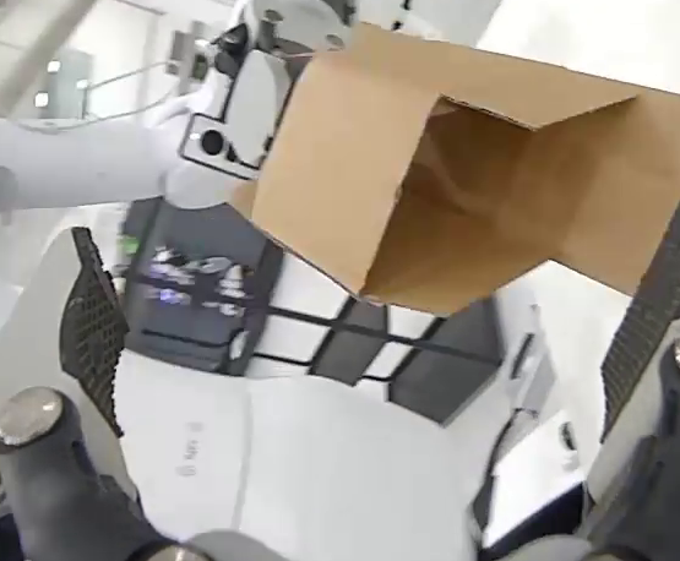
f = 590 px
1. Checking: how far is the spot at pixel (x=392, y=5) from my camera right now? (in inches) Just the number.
16.3
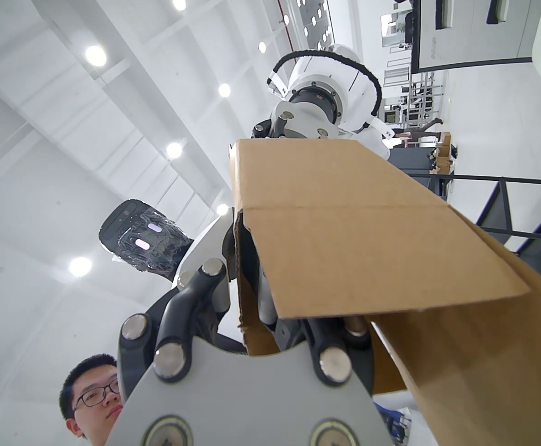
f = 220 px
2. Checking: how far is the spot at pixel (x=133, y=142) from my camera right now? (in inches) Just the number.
125.6
